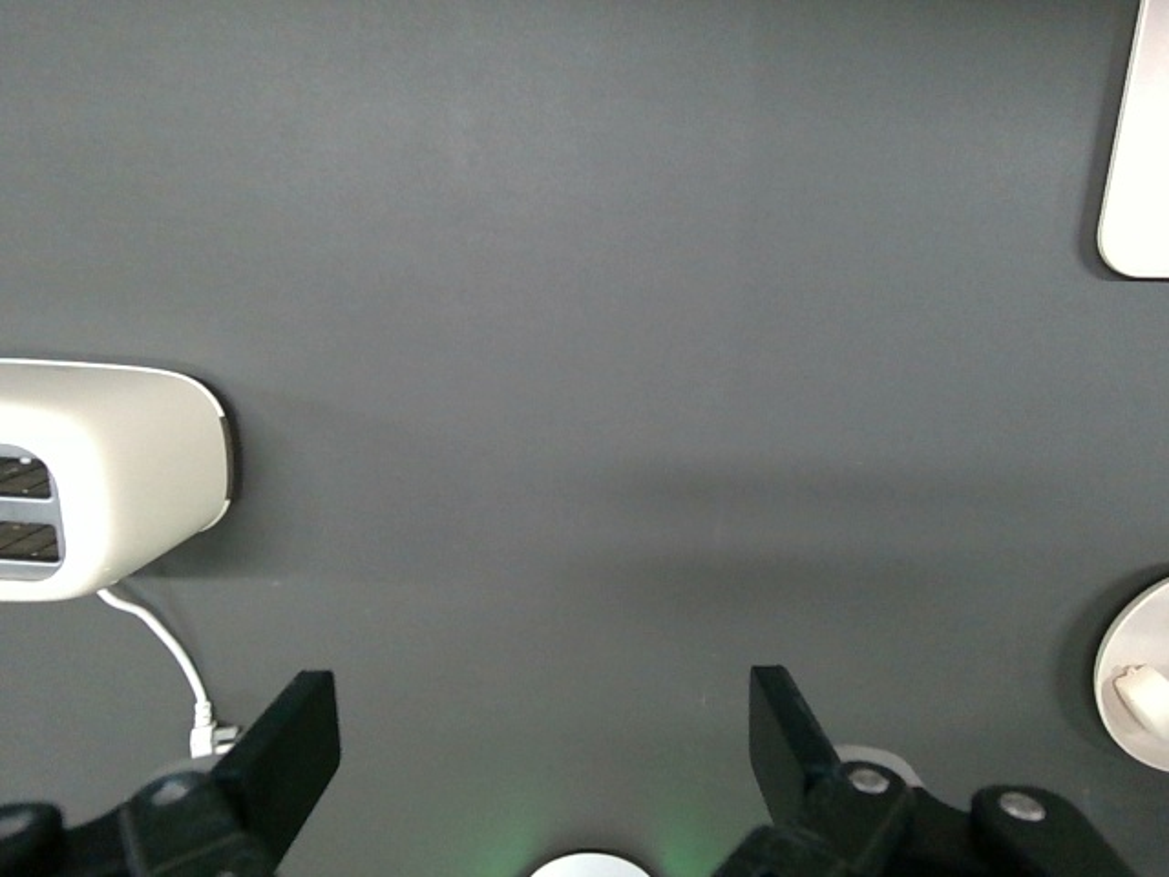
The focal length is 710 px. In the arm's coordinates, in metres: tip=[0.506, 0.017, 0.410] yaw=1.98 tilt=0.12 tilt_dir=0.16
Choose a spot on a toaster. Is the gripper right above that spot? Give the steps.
Toaster: pixel (92, 475)
Where the gripper would land: (592, 417)
Error right in the image ≈ -0.302 m
Error up in the image ≈ -0.004 m
Image right, in the arm's axes = (cos(yaw), sin(yaw)) = (cos(1.98), sin(1.98)) = (-0.398, 0.917)
Image up, in the arm's axes = (-sin(yaw), cos(yaw)) = (-0.917, -0.398)
Move = error right · image right + error up · image up = -0.302 · (-0.398, 0.917) + (-0.004) · (-0.917, -0.398) = (0.124, -0.275) m
New position = tip + move = (0.506, 0.017) + (0.124, -0.275) = (0.630, -0.258) m
Length of the move = √(0.124² + (-0.275)²) = 0.302 m
Lined up (within 0.02 m)? 0.302 ≥ 0.02, so no
